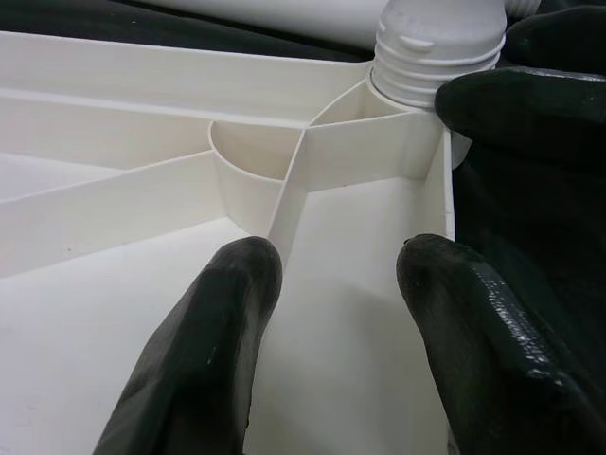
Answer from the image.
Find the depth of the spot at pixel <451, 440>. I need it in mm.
75 millimetres.
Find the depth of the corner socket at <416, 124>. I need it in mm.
163 millimetres.
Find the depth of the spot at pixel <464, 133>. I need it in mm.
154 millimetres.
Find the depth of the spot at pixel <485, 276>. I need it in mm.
69 millimetres.
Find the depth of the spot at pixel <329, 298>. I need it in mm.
140 millimetres.
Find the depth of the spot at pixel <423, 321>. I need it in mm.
85 millimetres.
